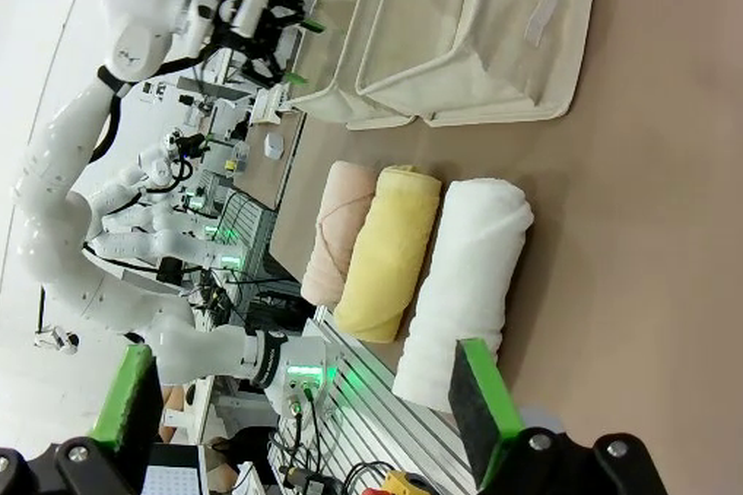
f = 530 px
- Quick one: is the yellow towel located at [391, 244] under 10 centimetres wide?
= Yep
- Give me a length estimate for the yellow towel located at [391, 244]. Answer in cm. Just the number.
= 21.3
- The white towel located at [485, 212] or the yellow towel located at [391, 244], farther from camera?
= yellow towel
